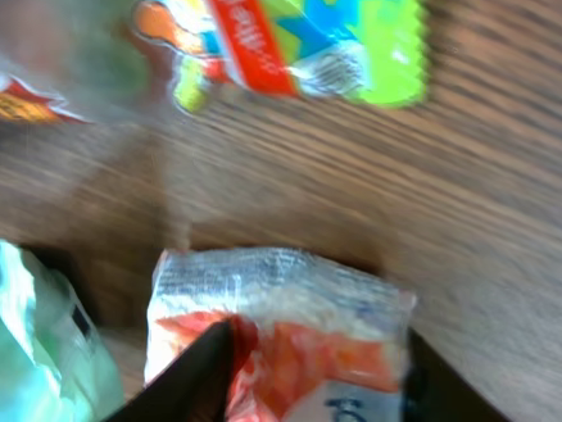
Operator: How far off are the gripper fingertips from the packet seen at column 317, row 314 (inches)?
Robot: 0.3 inches.
